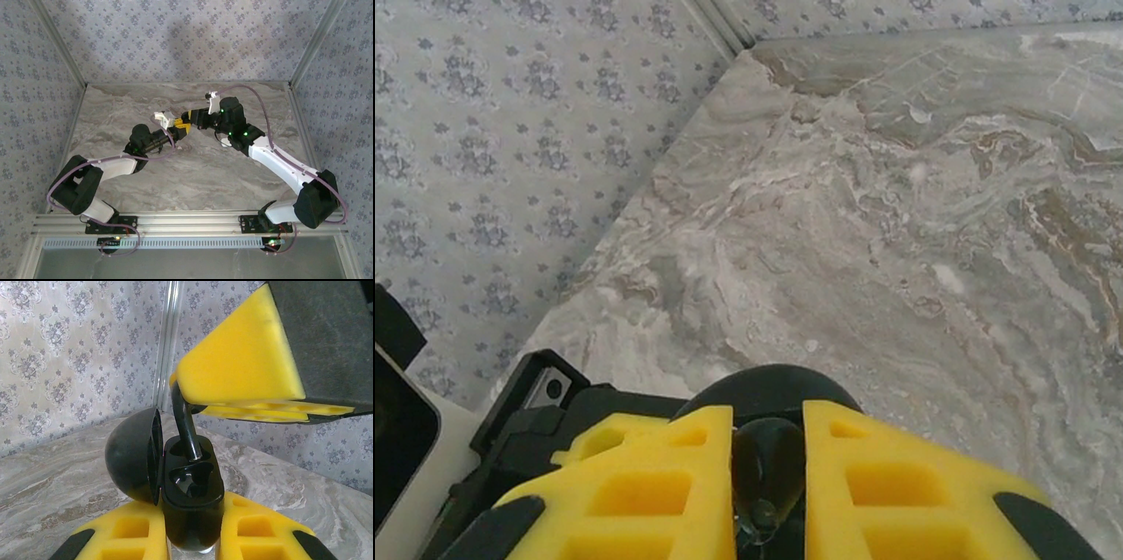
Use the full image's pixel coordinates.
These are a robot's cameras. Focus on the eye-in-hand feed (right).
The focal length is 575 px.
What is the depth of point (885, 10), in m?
0.637
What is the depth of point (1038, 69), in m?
0.483
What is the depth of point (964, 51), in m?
0.549
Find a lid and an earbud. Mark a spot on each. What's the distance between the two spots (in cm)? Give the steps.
Lid: at (767, 381), depth ~ 11.3 cm
Earbud: at (770, 480), depth ~ 8.2 cm
Offset across the image ~ 0.5 cm
Depth offset = 11.3 - 8.2 = 3.1 cm
Total distance = sqrt(offset across the image**2 + depth offset**2) = sqrt(0.5**2 + 3.1**2) = 3.1 cm
